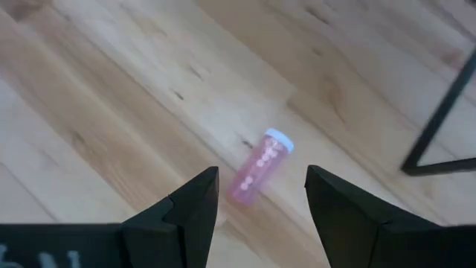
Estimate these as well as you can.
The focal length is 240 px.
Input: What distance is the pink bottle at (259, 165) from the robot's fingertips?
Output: About 10.0 cm.
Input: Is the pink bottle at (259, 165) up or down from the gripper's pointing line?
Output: Down.
